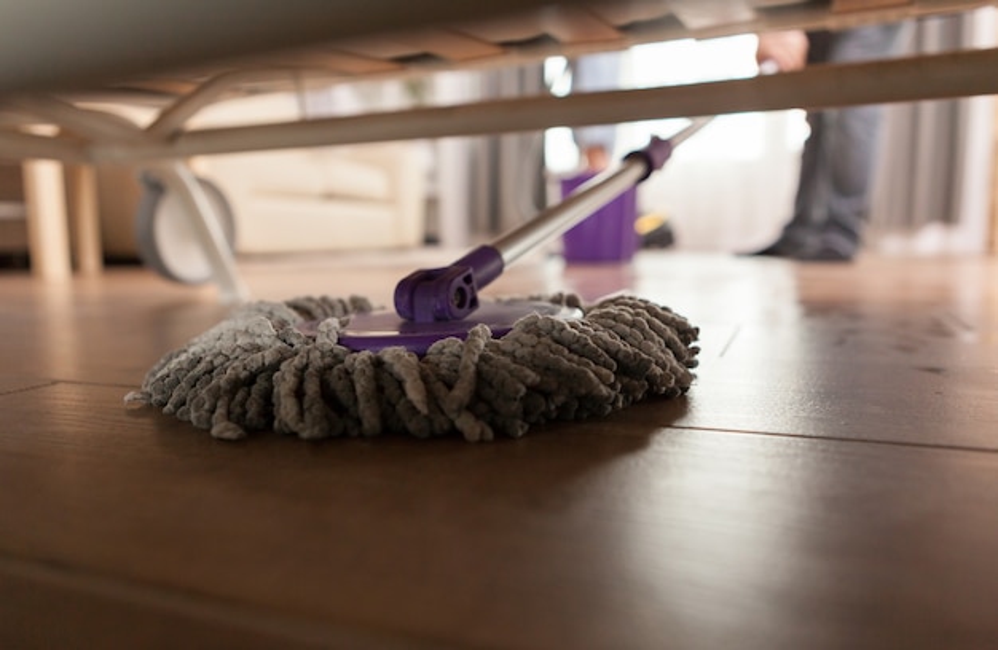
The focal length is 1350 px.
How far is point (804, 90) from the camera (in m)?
1.162
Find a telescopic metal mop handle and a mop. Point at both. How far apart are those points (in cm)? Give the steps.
Telescopic metal mop handle: at (526, 236), depth ≈ 121.0 cm
Mop: at (436, 349), depth ≈ 91.7 cm
Difference in the image plane ≈ 11.8 cm
Depth difference = 121.0 − 91.7 = 29.3 cm
Distance = √(difference in the image plane² + depth difference²) = √(11.8² + 29.3²) = 31.6 cm
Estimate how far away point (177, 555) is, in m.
0.711
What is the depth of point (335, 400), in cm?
90.0
